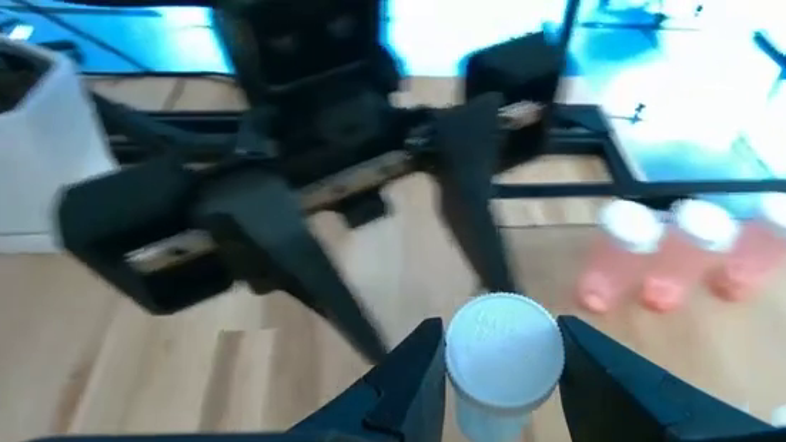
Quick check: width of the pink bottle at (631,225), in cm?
It's about 2.7 cm across.
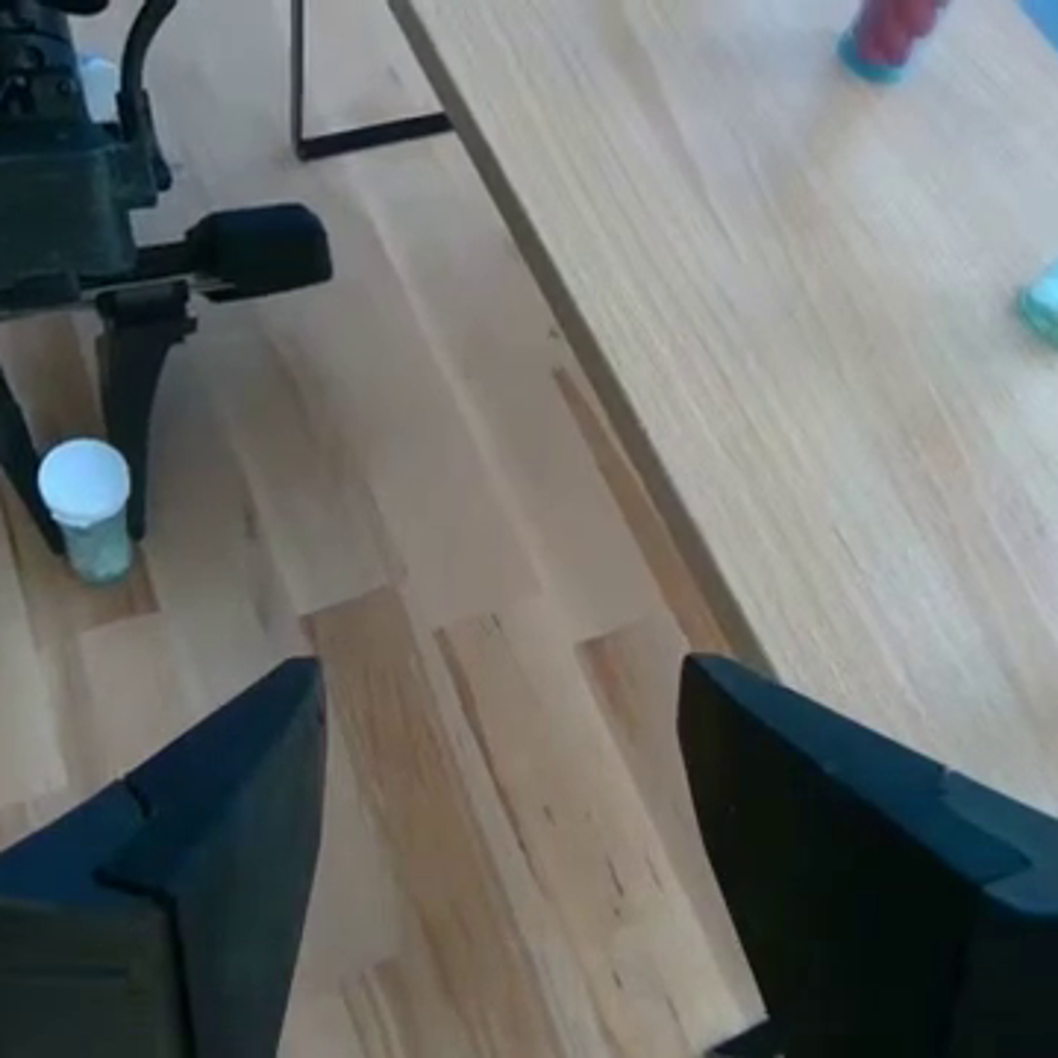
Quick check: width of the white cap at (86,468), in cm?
It's about 2.5 cm across.
